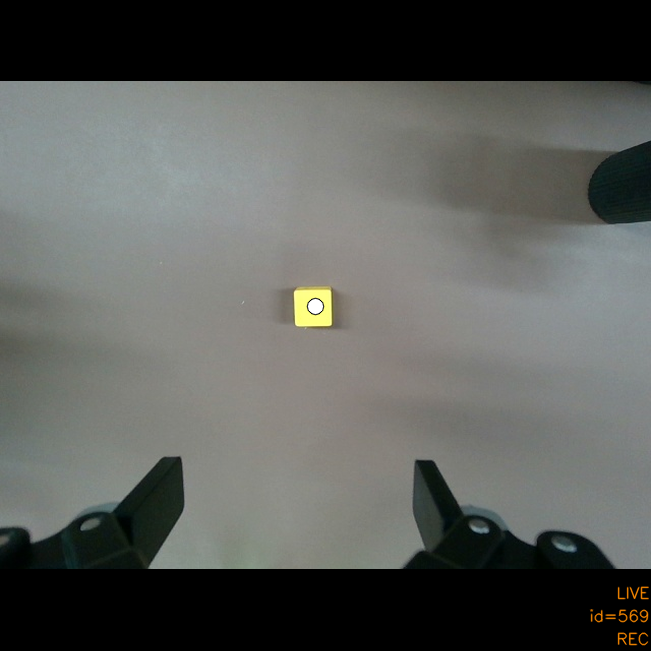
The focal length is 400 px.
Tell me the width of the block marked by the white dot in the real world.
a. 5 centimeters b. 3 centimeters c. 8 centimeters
a
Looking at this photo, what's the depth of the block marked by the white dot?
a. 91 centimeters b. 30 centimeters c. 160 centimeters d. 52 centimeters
d
